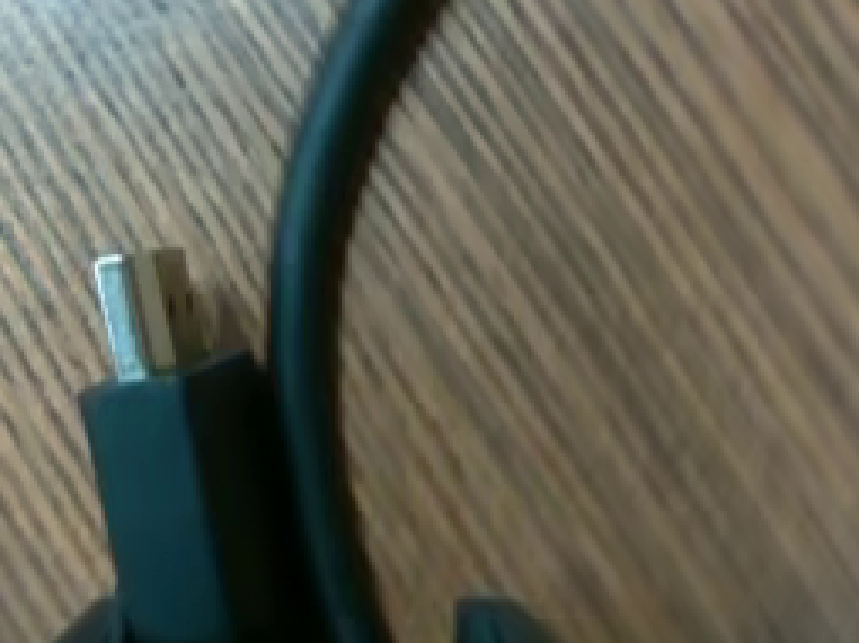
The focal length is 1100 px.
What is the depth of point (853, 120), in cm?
9.5
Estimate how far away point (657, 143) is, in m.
0.097
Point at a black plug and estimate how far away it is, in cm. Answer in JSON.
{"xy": [177, 421], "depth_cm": 9.0}
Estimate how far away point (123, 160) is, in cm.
10.3
